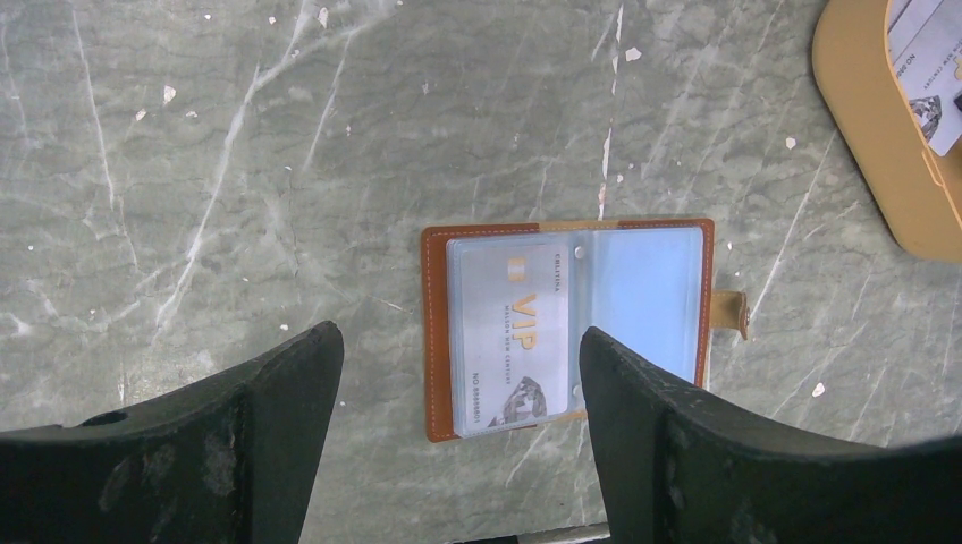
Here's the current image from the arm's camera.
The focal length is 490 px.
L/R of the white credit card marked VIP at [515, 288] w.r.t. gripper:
Right.
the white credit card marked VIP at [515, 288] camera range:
9.0 inches.
